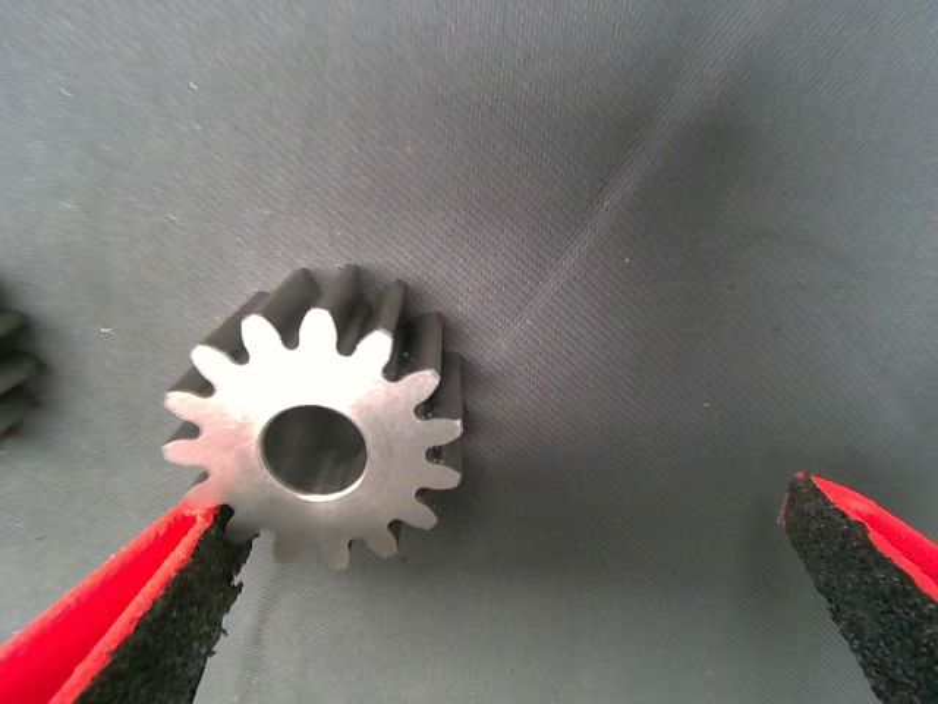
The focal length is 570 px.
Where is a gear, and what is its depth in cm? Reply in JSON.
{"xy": [271, 443], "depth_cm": 8.1}
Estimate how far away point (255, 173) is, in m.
0.086
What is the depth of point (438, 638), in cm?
12.5
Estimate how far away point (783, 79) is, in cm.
8.4
